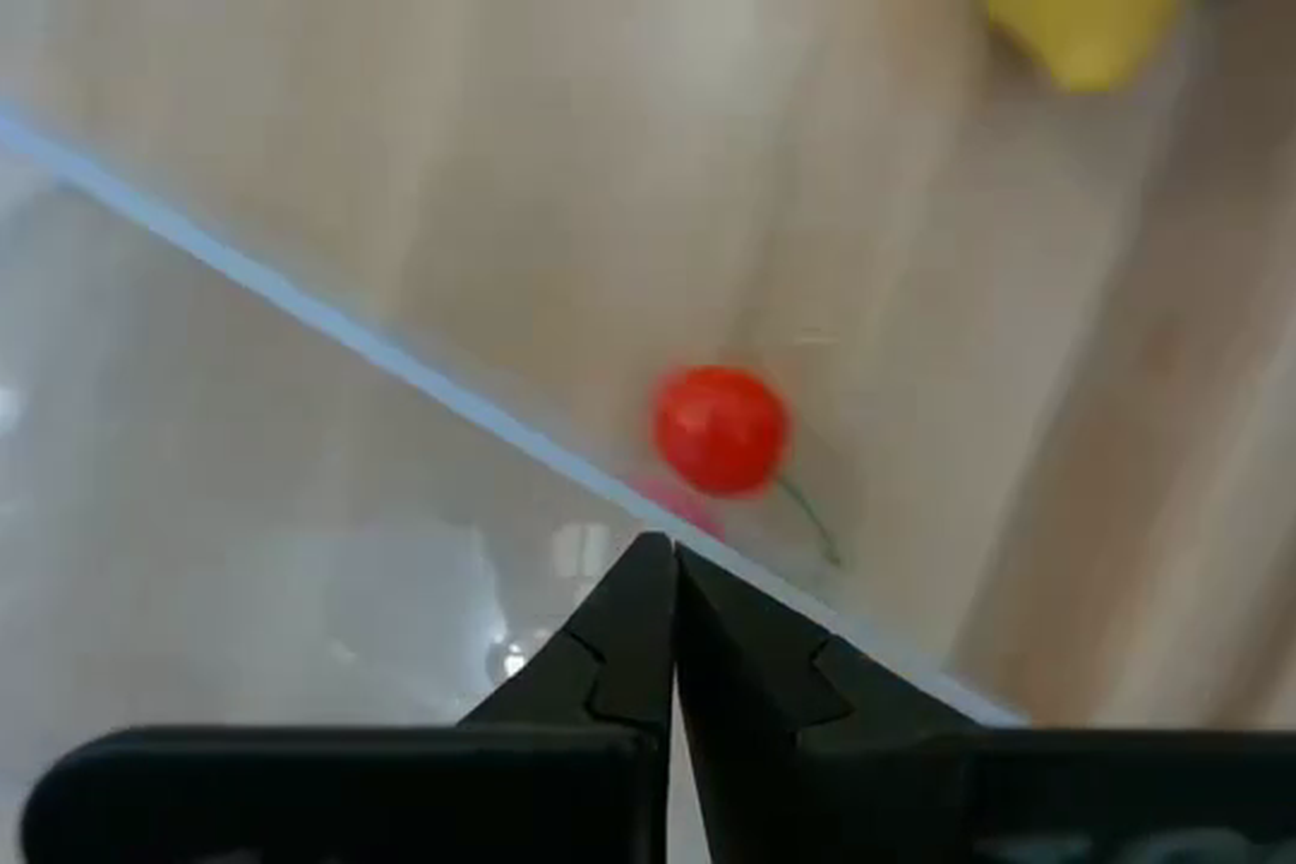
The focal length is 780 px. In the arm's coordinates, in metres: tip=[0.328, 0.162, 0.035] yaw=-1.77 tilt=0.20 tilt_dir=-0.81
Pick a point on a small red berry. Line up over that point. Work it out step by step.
Small red berry: at (723, 428)
Going straight down, the gripper lands at: (643, 498)
Gap right in the image ≈ 0.014 m
Gap up in the image ≈ 0.014 m
Image right, in the arm's axes = (cos(yaw), sin(yaw)) = (cos(-1.77), sin(-1.77)) = (-0.198, -0.980)
Image up, in the arm's axes = (-sin(yaw), cos(yaw)) = (0.980, -0.198)
Move = gap right × image right + gap up × image up = 0.014 × (-0.198, -0.980) + 0.014 × (0.980, -0.198) = (0.011, -0.016) m
Goal = tip + move = (0.328, 0.162) + (0.011, -0.016) = (0.339, 0.146) m
Distance to move = √(0.011² + (-0.016)²) = 0.019 m
Lined up before the move (within 0.02 m)? 0.019 < 0.02, so yes
